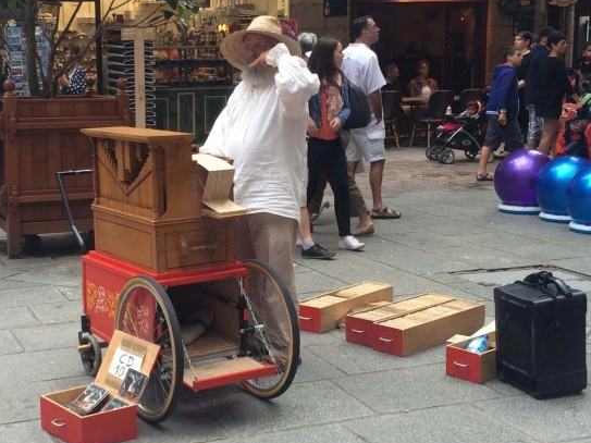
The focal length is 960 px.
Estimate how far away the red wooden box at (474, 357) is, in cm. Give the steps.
Opposite edges: (482, 327), (482, 384)
Actual size ≈ 29.9 cm
Size in the image = 384 − 327 = 57 px
Distance = focal length × actual size / size in the image = 960 × 29.9 / 57 = 503.6 cm
